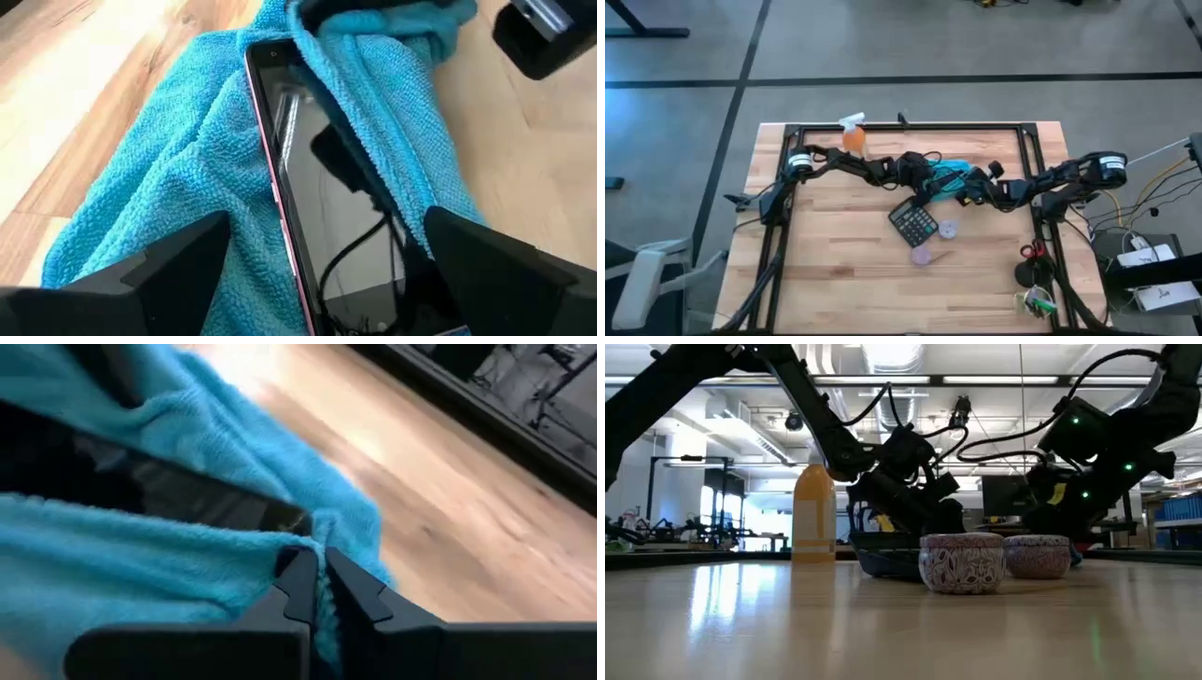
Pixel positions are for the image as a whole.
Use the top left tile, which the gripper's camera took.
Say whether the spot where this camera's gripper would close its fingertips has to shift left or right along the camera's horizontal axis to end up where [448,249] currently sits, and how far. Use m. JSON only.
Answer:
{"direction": "right", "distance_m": 0.036}

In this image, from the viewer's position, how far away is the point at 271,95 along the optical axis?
0.406ft

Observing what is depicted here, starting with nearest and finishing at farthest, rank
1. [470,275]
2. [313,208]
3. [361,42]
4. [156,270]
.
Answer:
[156,270], [470,275], [313,208], [361,42]

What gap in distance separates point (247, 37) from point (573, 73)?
171 mm

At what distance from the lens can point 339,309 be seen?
94 millimetres

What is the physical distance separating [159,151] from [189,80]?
0.039m

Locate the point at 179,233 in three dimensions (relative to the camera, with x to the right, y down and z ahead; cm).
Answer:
(-3.4, 1.7, 8.5)

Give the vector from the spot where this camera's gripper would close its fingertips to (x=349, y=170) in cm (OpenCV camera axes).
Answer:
(0.8, -1.9, 0.3)

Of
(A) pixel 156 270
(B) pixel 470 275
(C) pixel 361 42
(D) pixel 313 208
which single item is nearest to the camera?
(A) pixel 156 270

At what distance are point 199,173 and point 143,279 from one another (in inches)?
1.87

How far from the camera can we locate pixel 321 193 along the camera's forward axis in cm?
10.9

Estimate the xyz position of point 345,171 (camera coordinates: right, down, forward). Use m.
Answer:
(0.017, 0.000, 0.113)

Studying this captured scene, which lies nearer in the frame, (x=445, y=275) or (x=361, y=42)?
(x=445, y=275)

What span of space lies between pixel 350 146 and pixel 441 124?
0.121 ft

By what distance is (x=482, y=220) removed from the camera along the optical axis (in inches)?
4.07

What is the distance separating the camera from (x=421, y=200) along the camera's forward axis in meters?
0.105

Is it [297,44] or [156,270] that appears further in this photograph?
[297,44]

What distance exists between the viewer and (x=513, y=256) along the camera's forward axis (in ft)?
0.230

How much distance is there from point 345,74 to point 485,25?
119 mm

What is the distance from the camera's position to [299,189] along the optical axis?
0.109m

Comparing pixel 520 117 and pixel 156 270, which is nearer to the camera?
pixel 156 270

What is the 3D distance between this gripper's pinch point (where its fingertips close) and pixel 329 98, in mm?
51

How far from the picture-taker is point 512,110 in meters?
0.144

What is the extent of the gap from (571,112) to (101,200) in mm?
206

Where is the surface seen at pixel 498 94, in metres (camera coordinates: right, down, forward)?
(0.099, -0.038, 0.150)

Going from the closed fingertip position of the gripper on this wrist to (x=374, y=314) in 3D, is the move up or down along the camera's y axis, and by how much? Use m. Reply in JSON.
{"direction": "down", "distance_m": 0.026}

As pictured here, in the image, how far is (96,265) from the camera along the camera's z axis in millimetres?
90
